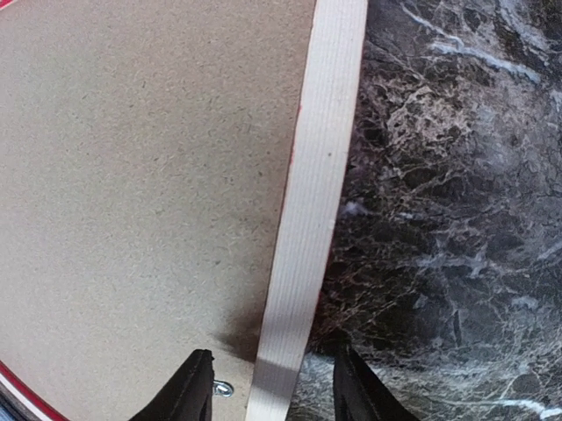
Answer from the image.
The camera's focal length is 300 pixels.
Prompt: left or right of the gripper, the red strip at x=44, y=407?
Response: left

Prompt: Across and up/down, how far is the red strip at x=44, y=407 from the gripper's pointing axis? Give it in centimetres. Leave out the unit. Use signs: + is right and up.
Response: -18.8, -12.7

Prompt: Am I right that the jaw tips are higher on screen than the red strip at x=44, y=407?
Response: yes

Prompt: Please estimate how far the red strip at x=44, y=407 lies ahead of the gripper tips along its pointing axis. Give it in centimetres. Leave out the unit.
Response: 1.2

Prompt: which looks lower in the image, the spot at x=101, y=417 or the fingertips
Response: the spot at x=101, y=417

